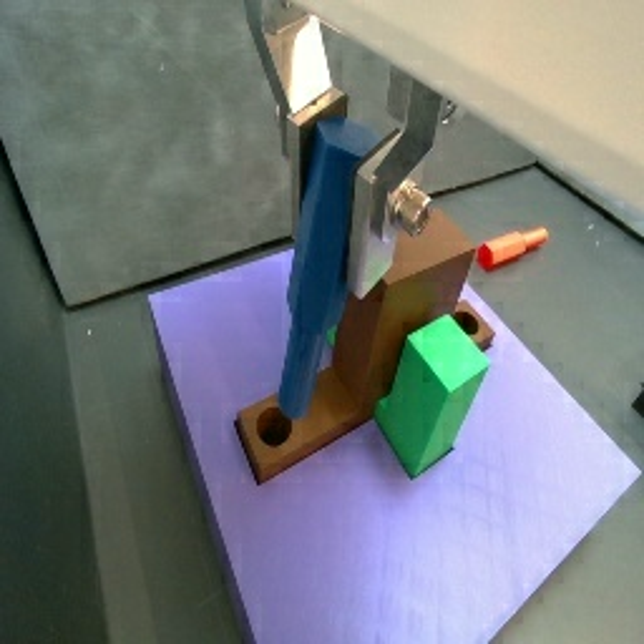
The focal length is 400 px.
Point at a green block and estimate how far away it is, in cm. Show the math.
Pixel: (438, 376)
Endpoints: (397, 380), (467, 413)
Span in pixels = √((467 − 397)² + (413 − 380)²) = 77 px
Physical span ≈ 3.8 cm
Distance from the camera = focal length × physical span / span in pixels = 400 × 3.8 / 77 = 19.7 cm
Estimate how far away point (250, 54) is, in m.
0.390
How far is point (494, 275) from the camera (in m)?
0.427
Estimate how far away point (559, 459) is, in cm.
23.1
